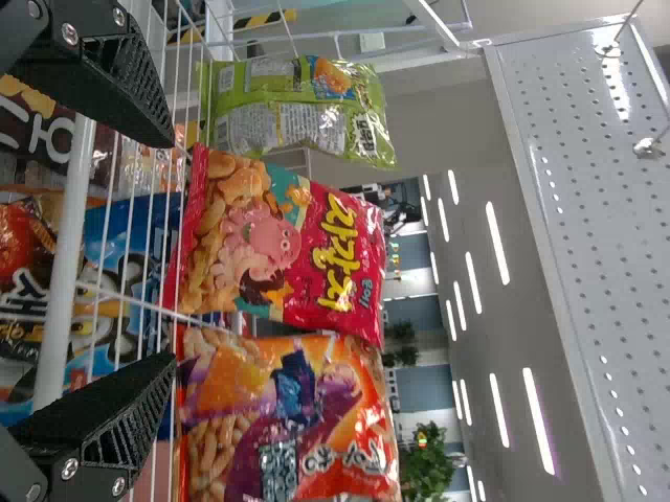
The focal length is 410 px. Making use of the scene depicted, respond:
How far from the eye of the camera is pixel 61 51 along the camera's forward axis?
0.336ft

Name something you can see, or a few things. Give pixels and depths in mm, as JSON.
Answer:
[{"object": "Gkobukchip bag", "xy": [298, 110], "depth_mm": 447}]

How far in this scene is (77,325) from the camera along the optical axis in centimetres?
40.7

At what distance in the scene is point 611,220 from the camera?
44.0 cm

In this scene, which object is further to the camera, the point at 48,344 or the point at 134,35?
the point at 48,344

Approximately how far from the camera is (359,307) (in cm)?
42.1

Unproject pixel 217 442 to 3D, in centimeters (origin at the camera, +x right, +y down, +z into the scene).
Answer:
(-9.6, 15.2, 32.0)

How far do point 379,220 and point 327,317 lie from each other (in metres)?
0.160

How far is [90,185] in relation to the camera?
45.9cm

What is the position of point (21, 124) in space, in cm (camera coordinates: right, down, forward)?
(-32.3, -12.6, 41.5)

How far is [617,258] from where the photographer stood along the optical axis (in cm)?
42.7

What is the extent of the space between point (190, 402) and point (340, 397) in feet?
0.422

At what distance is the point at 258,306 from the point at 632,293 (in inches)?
14.68

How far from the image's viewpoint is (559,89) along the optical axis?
1.634 feet

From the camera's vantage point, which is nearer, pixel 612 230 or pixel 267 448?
pixel 267 448

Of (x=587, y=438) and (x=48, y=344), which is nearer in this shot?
(x=48, y=344)

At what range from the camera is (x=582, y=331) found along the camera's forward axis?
0.410 metres

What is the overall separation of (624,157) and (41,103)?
0.633 meters
